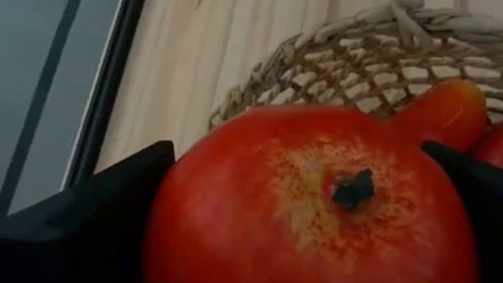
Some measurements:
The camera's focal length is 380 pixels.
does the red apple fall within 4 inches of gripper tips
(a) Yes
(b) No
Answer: a
